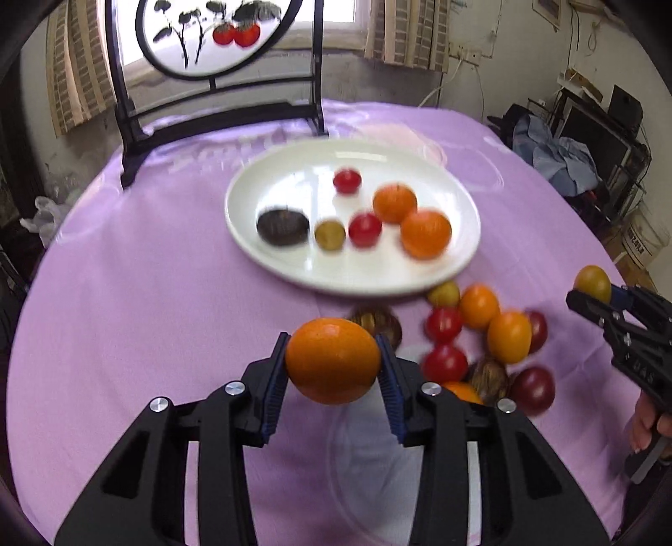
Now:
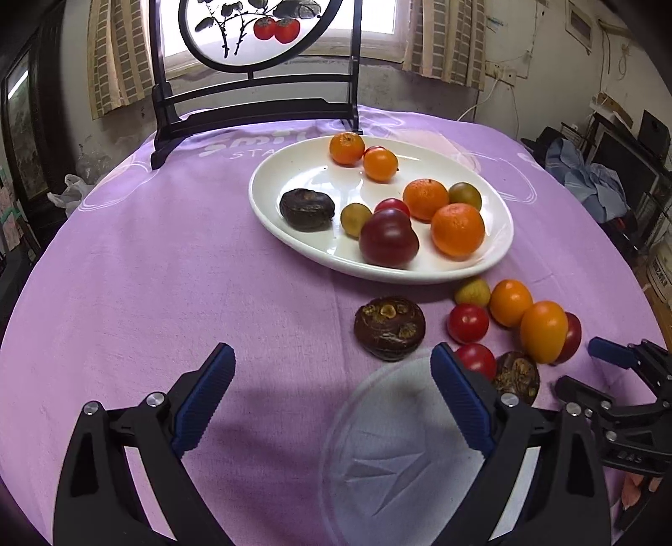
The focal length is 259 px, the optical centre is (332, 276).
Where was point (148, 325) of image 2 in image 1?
[149, 356]
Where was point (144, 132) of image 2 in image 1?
[108, 143]
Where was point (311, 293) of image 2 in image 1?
[296, 308]
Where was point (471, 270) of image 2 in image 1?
[441, 275]
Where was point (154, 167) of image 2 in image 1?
[125, 186]
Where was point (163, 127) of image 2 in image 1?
[129, 144]
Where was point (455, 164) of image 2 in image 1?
[421, 161]
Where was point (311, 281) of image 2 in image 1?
[294, 296]
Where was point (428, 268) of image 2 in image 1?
[401, 276]
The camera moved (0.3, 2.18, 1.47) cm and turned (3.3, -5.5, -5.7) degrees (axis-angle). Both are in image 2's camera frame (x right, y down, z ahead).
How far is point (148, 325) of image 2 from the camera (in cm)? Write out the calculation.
In image 1: (149, 356)
Lens distortion: too large to triangulate
Estimated depth: about 15.3 cm
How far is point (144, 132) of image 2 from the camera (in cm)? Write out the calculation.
In image 1: (108, 143)
Lens distortion: too large to triangulate
Estimated depth: about 80.6 cm
